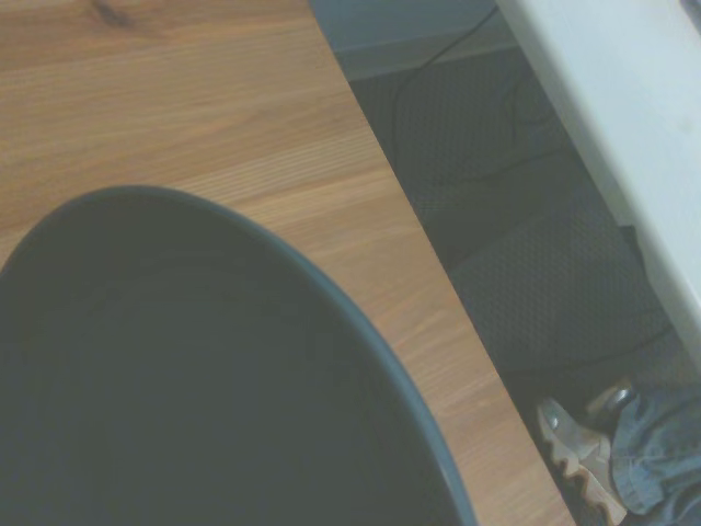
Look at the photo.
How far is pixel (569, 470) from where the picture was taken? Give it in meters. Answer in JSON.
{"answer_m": 1.125}
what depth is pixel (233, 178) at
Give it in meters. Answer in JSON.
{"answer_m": 0.348}
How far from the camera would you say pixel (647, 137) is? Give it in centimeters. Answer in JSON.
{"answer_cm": 48.0}
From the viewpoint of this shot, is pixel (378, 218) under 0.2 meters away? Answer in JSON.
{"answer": false}
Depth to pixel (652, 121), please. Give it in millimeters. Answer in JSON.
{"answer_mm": 489}
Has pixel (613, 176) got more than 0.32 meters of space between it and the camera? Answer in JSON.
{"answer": true}
